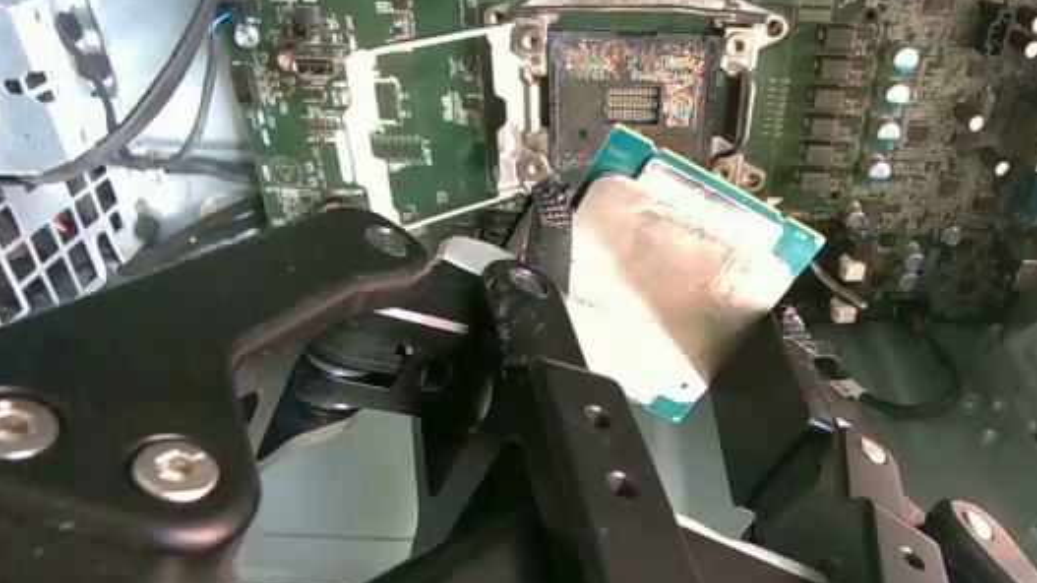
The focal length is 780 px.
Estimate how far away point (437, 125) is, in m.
0.29
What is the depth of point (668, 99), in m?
0.27
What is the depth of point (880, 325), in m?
0.33
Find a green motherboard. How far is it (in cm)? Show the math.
Pixel: (835, 38)
Edge pixels: (237, 92), (1032, 92)
Size in the image = 1032 − 237 = 795 px
Actual size ≈ 28.1 cm
Distance = focal length × actual size ÷ size in the image = 780 × 28.1 ÷ 795 = 27.6 cm
